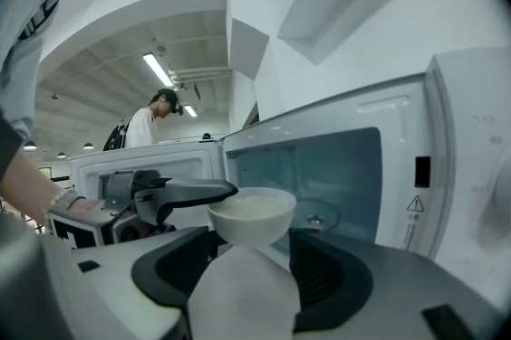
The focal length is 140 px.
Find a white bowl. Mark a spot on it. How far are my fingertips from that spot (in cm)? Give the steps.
Where the fingertips would meet: at (239, 226), depth: about 10.7 cm
White bowl: at (253, 218), depth: about 10.4 cm
Forward = object depth - fingertip depth = 10.4 - 10.7 = -0.3 cm
Right of the fingertips: about 1.1 cm
Down from the fingertips: about -0.9 cm
Distance = sqrt(forward^2 + right^2 + down^2) = sqrt((-0.3)^2 + 1.1^2 + (-0.9)^2) = 1.5 cm
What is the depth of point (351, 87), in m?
0.337
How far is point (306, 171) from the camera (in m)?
0.433
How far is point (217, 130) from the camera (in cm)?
437.0
